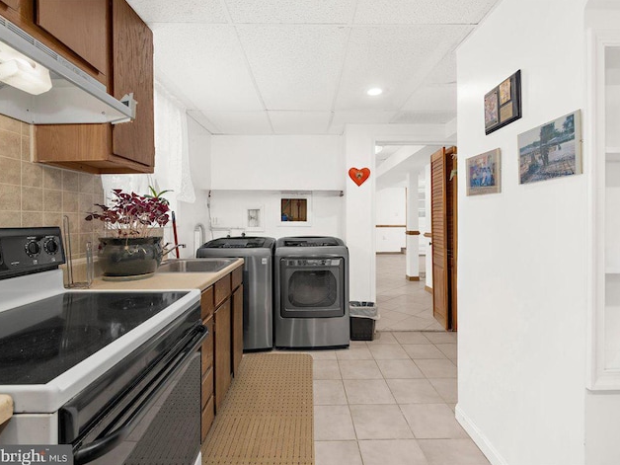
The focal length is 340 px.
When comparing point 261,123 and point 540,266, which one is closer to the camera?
point 540,266

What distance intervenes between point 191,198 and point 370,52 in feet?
6.20

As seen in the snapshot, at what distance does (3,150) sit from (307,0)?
4.84 feet

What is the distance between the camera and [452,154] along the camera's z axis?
371 cm

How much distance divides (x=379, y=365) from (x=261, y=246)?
148cm

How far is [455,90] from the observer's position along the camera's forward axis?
285 centimetres

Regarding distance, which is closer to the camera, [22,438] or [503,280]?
[22,438]

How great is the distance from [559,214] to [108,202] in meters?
2.26

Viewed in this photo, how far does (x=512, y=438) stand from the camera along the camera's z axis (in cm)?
152

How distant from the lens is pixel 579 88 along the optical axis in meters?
1.15

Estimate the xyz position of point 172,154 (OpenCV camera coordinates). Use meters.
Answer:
(-1.10, -0.62, 2.74)

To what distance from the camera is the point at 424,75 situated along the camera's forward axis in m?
2.58

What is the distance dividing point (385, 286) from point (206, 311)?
4958 millimetres

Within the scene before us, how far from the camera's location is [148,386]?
2.99ft

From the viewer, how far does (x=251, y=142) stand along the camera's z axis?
4.14 m

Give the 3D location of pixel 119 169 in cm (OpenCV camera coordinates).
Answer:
(-102, -34, 184)

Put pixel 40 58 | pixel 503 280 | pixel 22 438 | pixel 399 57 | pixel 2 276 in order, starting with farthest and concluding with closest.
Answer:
1. pixel 399 57
2. pixel 503 280
3. pixel 2 276
4. pixel 40 58
5. pixel 22 438

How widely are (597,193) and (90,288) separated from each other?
1985 mm

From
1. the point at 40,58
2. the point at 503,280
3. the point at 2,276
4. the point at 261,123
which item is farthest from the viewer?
the point at 261,123

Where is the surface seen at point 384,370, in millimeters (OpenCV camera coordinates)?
(601, 1114, 2745)

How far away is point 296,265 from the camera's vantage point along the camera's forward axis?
10.4 ft

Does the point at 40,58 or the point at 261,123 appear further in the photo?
the point at 261,123

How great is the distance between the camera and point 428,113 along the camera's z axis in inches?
135
